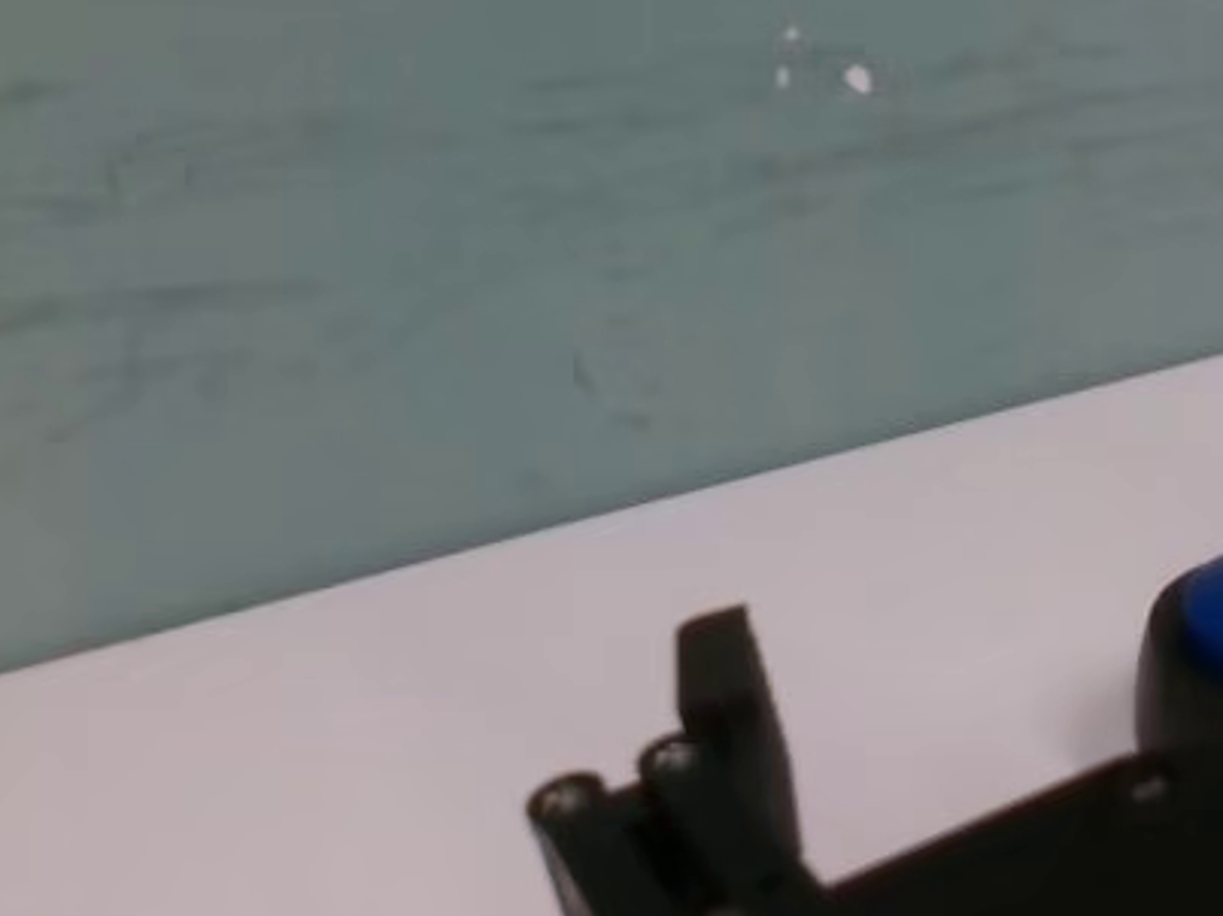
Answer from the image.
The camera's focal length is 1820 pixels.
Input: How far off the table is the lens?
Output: 22.4 centimetres
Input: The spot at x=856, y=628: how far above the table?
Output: 0.0 centimetres
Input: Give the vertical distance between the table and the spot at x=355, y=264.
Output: 9.5 centimetres
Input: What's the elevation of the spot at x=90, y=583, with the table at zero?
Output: 1.8 centimetres
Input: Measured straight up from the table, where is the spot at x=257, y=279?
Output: 9.6 centimetres
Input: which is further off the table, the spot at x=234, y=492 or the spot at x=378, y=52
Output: The spot at x=378, y=52
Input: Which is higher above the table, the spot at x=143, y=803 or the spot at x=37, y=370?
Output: The spot at x=37, y=370
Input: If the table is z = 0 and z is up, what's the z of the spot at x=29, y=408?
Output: 7.3 centimetres
